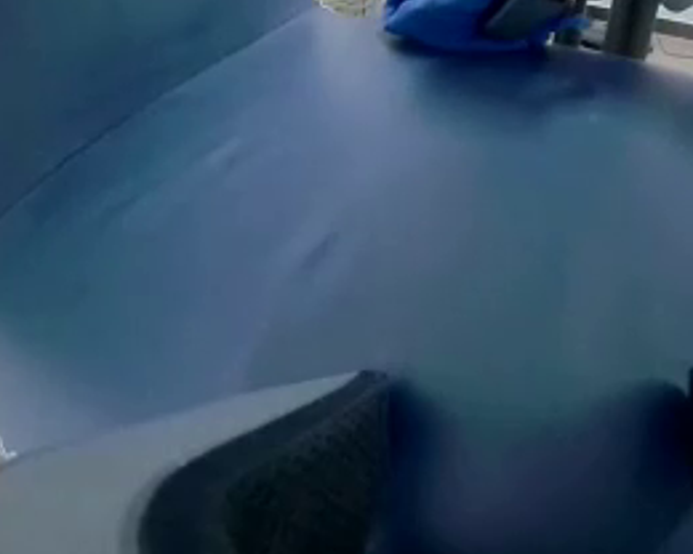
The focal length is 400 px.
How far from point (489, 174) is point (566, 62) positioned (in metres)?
0.150

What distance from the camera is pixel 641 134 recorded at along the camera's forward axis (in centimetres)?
16.1

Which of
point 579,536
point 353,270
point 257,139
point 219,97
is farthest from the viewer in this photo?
point 219,97

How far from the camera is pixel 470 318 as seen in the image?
0.124 meters

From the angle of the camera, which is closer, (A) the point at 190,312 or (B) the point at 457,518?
(B) the point at 457,518

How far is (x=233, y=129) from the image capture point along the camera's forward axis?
0.221 m

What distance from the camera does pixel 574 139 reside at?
0.167m

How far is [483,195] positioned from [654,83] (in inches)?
7.00

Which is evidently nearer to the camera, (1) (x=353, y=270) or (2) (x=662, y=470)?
(2) (x=662, y=470)

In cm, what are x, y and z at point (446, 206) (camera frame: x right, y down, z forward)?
(3.8, -2.7, 15.6)

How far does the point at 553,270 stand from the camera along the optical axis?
0.412ft

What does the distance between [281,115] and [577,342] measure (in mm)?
189

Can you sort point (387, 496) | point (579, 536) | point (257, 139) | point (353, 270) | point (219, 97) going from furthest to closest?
1. point (219, 97)
2. point (257, 139)
3. point (353, 270)
4. point (387, 496)
5. point (579, 536)

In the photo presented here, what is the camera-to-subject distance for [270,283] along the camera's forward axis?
150 millimetres

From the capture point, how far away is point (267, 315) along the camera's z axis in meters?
0.142

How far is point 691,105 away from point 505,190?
162mm

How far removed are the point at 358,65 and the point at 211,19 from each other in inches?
4.47

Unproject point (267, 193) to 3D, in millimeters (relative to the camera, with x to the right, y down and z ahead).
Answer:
(-34, -34, 181)

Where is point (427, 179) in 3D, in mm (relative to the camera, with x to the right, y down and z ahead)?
(33, -41, 169)

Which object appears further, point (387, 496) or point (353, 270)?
point (353, 270)

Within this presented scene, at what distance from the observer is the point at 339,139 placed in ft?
0.653

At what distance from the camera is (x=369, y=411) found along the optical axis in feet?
0.284

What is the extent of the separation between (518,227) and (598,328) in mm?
51
